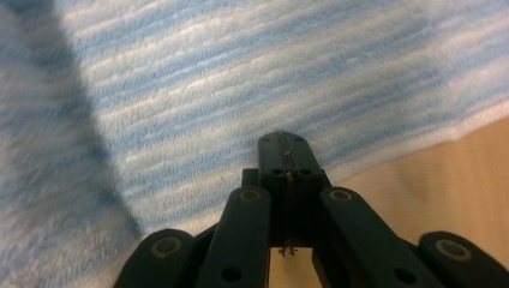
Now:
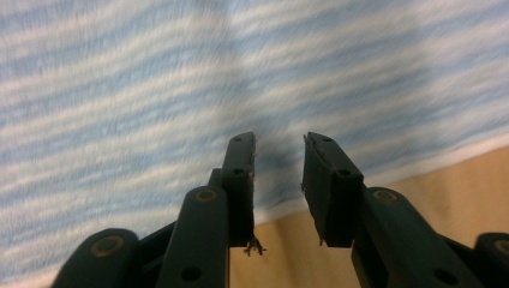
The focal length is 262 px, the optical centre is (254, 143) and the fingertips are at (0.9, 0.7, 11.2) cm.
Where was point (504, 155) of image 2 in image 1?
[506, 127]
